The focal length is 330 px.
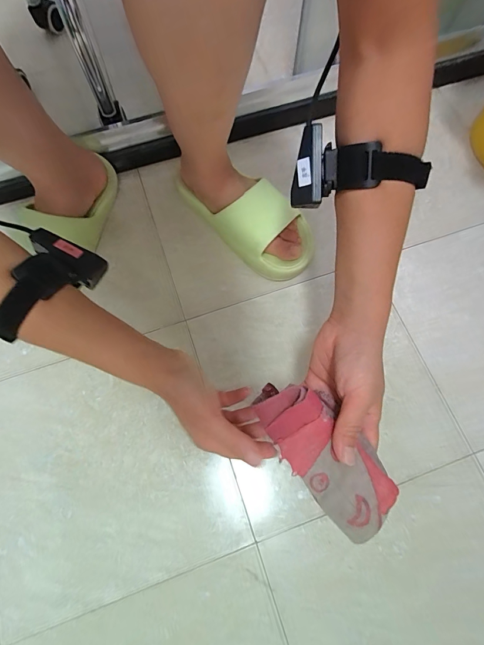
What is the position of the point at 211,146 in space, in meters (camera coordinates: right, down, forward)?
(-0.038, -0.219, 0.414)

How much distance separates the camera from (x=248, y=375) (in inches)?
18.26

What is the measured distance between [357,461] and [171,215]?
45.3cm

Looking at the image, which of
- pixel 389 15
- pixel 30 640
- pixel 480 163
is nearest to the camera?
pixel 389 15

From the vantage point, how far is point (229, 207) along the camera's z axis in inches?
18.99

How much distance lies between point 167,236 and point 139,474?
1.157 ft

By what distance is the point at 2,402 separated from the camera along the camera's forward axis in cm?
45.3

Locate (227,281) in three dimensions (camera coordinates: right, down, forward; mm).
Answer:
(-23, -64, 515)

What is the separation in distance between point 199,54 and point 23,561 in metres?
0.556

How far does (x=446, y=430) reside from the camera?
439 mm

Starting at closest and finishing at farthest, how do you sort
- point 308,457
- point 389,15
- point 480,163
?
point 389,15 → point 308,457 → point 480,163

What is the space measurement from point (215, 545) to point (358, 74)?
0.495 meters

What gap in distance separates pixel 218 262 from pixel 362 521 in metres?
0.385

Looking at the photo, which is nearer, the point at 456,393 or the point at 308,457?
the point at 308,457

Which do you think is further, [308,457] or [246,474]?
[246,474]

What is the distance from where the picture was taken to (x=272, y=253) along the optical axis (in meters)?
0.492

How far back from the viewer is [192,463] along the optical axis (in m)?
0.429

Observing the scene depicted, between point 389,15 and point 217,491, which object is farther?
point 217,491

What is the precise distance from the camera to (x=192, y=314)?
495 millimetres

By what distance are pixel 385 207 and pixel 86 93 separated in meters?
0.789

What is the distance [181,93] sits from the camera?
1.019ft

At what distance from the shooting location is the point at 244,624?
37.4cm

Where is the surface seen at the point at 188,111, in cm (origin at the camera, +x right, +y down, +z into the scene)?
(-5.5, -21.8, 34.4)
